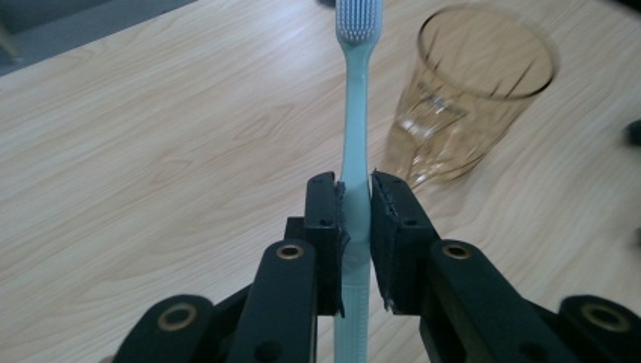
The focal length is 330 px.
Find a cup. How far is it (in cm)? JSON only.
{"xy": [484, 71], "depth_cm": 22.6}
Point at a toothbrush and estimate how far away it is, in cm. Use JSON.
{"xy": [362, 40], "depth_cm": 9.7}
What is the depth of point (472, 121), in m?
0.185
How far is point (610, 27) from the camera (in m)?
0.355
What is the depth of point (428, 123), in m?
0.189
